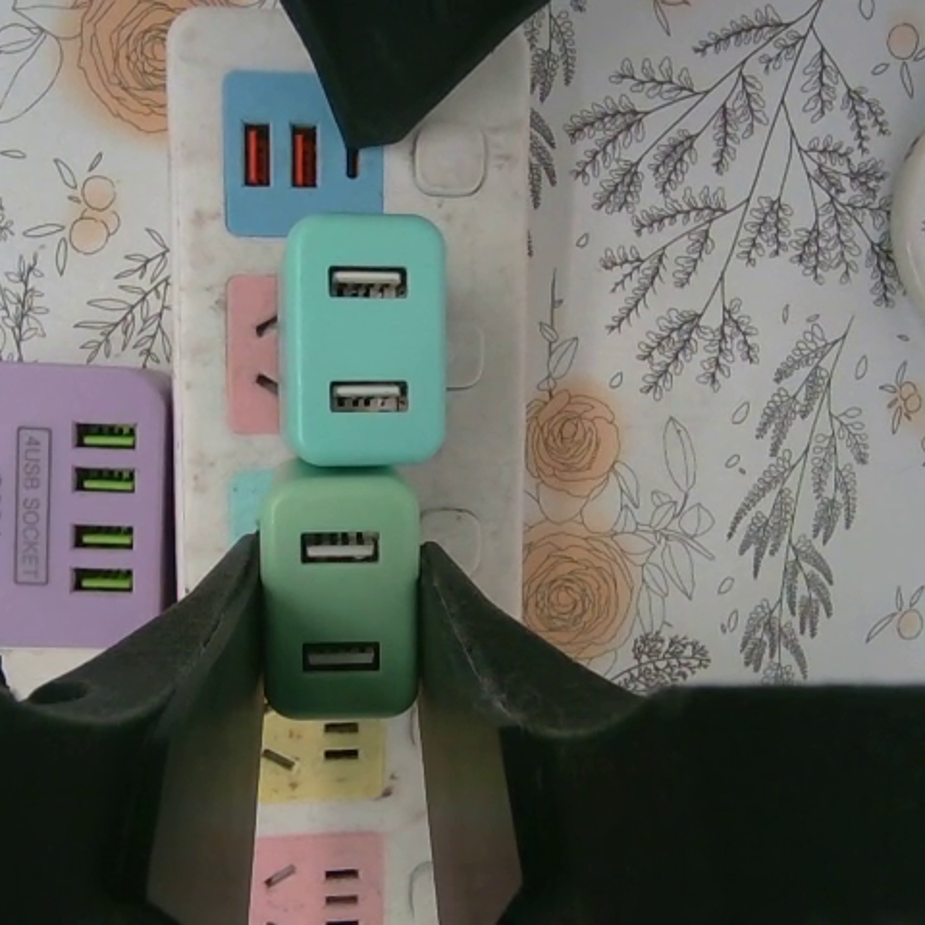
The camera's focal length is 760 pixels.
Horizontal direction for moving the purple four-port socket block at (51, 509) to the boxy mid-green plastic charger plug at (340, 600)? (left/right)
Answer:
Right
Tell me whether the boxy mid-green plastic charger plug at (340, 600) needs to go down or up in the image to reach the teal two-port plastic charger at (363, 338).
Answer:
Up
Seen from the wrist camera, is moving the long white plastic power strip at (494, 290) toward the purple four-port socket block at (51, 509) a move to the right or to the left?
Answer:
Left
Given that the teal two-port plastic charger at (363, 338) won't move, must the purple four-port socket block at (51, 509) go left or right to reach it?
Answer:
Right
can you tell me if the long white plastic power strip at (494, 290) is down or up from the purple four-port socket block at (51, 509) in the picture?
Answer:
Up
